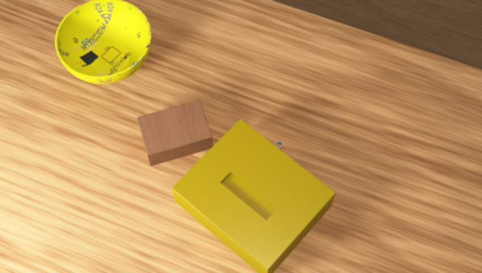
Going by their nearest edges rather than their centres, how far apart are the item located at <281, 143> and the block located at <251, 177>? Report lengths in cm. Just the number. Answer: 1.4
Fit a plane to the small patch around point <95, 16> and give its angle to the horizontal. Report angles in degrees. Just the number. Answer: 61
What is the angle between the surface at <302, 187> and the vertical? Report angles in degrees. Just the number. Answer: 90
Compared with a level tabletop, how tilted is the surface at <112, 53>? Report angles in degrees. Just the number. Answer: 0
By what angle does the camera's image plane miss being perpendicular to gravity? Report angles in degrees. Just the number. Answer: 27
